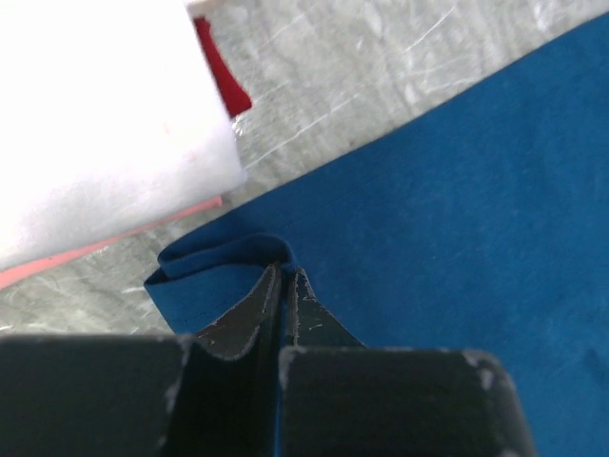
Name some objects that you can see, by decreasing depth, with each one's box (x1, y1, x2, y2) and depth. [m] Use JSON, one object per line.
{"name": "red cloth", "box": [194, 18, 252, 117], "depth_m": 0.134}
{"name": "white cloth", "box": [0, 0, 245, 270], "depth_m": 0.080}

